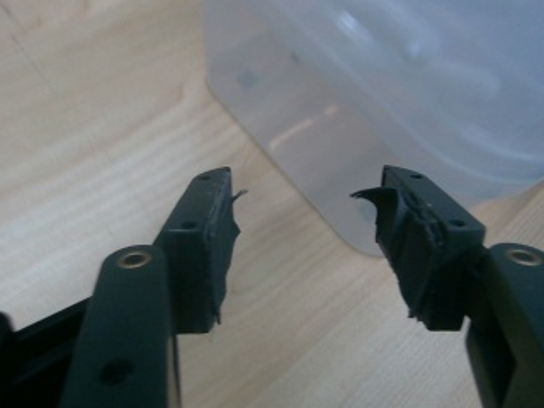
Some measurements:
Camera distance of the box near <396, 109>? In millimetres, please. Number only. 120
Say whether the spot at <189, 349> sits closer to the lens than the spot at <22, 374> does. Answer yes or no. No.
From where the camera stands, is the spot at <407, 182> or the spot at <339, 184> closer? spot at <407, 182>
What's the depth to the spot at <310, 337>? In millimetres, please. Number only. 183
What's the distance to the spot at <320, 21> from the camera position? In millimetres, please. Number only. 127
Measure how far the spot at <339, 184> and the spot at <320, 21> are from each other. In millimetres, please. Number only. 110
